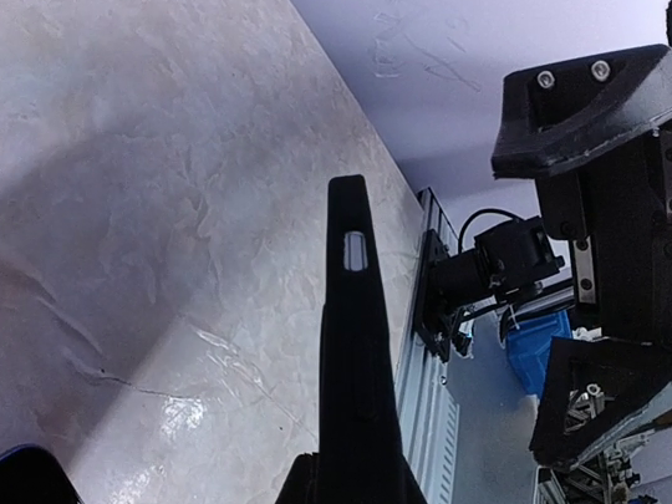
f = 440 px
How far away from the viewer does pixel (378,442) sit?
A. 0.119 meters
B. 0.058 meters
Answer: B. 0.058 meters
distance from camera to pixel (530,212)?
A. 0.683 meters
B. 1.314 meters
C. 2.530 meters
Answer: A. 0.683 meters
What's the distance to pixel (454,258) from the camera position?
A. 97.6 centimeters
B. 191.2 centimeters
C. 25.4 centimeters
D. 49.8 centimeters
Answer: D. 49.8 centimeters
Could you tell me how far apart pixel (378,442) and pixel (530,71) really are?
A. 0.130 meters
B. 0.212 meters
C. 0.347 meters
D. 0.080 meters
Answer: A. 0.130 meters
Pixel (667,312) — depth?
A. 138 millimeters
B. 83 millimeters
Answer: A. 138 millimeters
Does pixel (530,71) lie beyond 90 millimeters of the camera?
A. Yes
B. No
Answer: A. Yes
